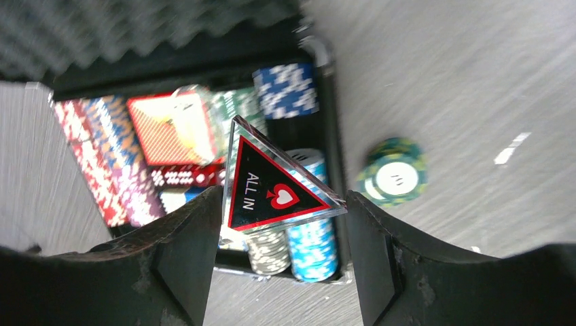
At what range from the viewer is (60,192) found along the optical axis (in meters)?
0.429

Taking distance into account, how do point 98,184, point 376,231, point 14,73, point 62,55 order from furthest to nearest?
point 98,184, point 14,73, point 62,55, point 376,231

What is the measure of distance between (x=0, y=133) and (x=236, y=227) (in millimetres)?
482

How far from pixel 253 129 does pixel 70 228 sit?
46.9 centimetres

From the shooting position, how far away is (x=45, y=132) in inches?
15.08

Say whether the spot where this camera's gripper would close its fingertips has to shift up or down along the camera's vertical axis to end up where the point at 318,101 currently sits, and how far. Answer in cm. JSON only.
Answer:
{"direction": "up", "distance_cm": 6.1}

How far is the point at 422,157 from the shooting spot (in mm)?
222

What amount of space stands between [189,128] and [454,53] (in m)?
0.206

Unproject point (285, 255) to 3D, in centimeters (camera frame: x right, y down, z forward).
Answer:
(-0.4, 8.3, 26.7)

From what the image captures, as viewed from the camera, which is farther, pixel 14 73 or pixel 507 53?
pixel 14 73

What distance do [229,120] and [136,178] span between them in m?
0.140

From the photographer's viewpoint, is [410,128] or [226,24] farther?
[410,128]

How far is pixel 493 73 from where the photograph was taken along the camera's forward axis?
0.618ft

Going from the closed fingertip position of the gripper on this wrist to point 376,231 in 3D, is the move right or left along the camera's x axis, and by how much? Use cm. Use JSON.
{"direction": "right", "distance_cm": 3.2}

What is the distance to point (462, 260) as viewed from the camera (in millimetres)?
62

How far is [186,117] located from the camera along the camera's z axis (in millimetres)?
245

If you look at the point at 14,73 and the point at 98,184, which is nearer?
the point at 14,73

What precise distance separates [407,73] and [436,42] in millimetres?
26

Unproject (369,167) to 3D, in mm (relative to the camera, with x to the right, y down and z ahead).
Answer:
(60, 3, 223)

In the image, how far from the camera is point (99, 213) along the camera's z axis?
415 mm

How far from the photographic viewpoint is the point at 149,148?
284 mm

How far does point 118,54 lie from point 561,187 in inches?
13.38

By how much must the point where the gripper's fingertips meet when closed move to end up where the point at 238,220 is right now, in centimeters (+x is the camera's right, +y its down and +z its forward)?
(-2.4, 1.2, 0.2)

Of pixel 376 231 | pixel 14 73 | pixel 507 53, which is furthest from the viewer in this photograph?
pixel 14 73

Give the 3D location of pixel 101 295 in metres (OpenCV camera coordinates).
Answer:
(-0.036, 0.025, 0.055)

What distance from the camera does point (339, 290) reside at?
0.310 m

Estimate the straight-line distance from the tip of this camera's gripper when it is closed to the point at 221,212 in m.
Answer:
0.032
